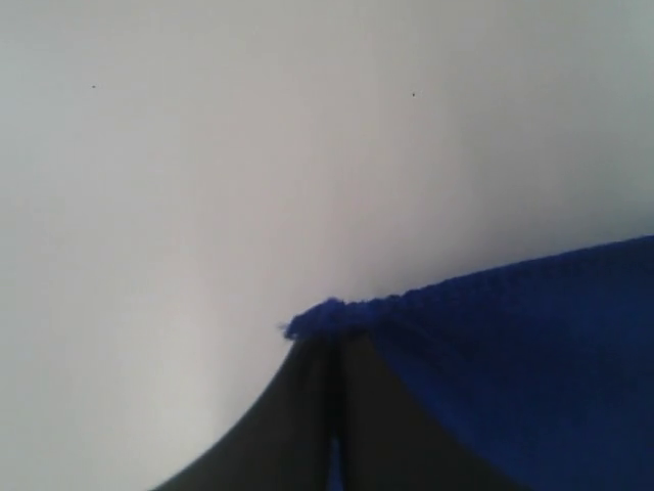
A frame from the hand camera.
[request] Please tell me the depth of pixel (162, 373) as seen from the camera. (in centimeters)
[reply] 17.4 centimeters
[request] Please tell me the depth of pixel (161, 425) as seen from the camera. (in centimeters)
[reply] 16.9 centimeters
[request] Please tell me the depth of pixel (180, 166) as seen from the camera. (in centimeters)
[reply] 19.3 centimeters
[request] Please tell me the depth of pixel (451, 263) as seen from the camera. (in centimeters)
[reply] 17.5 centimeters
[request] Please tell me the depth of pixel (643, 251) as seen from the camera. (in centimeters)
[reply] 16.6 centimeters
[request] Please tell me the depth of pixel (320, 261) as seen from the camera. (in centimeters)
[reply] 17.9 centimeters
